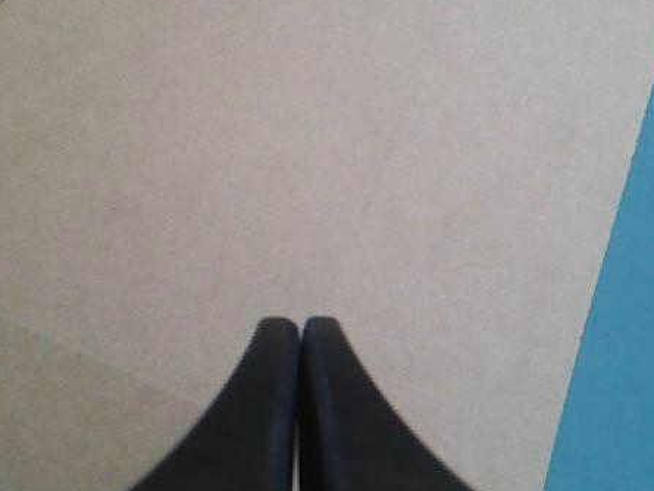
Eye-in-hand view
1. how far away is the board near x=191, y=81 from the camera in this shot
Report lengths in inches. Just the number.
12.2
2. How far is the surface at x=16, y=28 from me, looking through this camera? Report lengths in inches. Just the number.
11.9
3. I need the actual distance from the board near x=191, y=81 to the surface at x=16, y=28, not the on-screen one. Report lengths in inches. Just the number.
3.1
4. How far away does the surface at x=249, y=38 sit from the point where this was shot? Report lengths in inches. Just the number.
12.6
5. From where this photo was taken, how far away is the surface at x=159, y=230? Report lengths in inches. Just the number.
11.6
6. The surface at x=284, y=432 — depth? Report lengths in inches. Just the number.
3.4
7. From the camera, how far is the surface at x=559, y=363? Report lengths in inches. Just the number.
12.1
